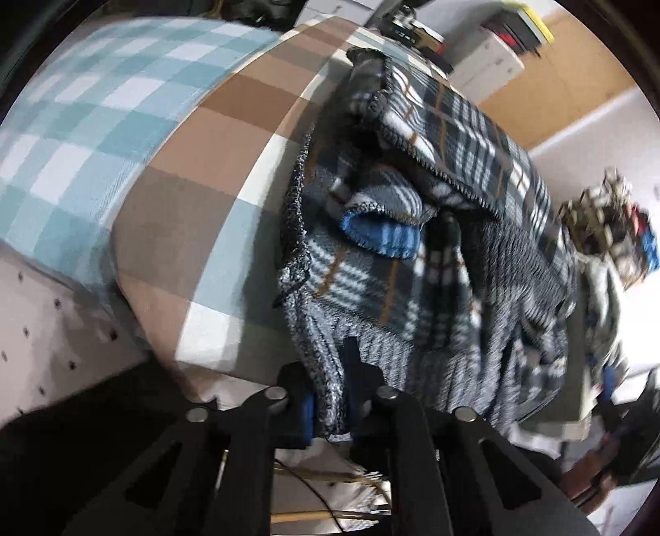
Q1. Ranking the spot at (x=161, y=274) and the spot at (x=306, y=105) by distance from the camera, which comes out farther?
A1. the spot at (x=306, y=105)

Q2. Which is the more distant of the spot at (x=307, y=346) and the spot at (x=220, y=151)?
A2. the spot at (x=220, y=151)

Q3. 30 centimetres: is the spot at (x=388, y=70) farther than that from the camera?
A3. no

Q4. Which of these is closer to the viewer: the spot at (x=413, y=340) or the spot at (x=221, y=372)?
A4. the spot at (x=221, y=372)

Q5. Tell me the distance between the spot at (x=306, y=105) and the spot at (x=307, y=346).
A5. 18.2 centimetres

Q6. Measure the spot at (x=388, y=70) to the spot at (x=221, y=372), straight line.
A6. 22.8 centimetres

